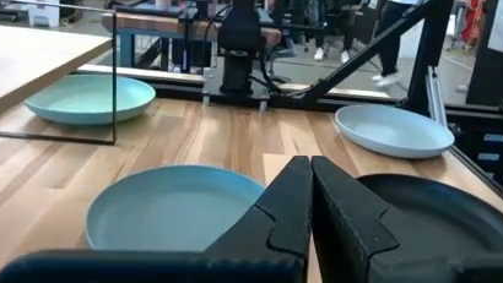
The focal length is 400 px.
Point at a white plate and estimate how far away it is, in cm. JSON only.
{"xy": [388, 130], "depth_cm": 72.3}
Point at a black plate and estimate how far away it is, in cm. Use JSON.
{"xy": [448, 224], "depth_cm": 44.2}
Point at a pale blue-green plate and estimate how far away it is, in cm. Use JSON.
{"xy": [74, 102], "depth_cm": 65.0}
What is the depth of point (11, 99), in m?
0.286
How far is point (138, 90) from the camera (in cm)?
67.1
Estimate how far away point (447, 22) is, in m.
0.762
